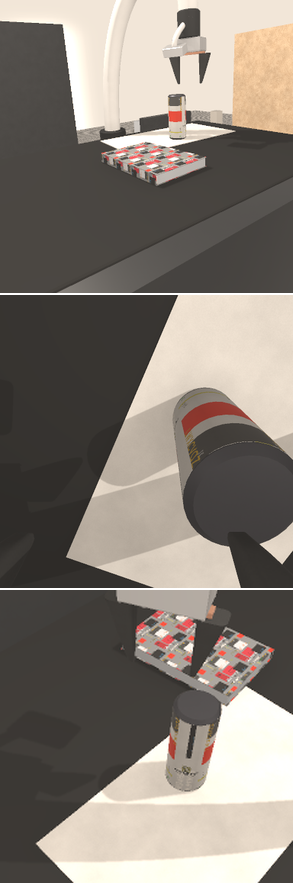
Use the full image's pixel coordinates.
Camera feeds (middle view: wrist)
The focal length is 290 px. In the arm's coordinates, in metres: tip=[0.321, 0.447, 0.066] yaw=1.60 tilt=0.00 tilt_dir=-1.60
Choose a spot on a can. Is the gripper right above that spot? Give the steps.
Can: pixel (232, 470)
Spot straight below the gripper: (149, 408)
Offset right in the image ≈ 0.039 m
Offset up in the image ≈ 0.007 m, after correcting for the viewing angle (in raw pixels, the point is below the landing spot)
Image right, in the arm's axes = (cos(yaw), sin(yaw)) = (cos(1.60), sin(1.60)) = (-0.029, 1.000)
Image up, in the arm's axes = (-sin(yaw), cos(yaw)) = (-1.000, -0.029)
Move = offset right × image right + offset up × image up = 0.039 × (-0.029, 1.000) + 0.007 × (-1.000, -0.029) = (-0.008, 0.039) m
New position = tip + move = (0.321, 0.447) + (-0.008, 0.039) = (0.313, 0.486) m
Length of the move = √((-0.008)² + 0.039²) = 0.040 m
Lined up (within 0.02 m)? 0.040 ≥ 0.02, so no
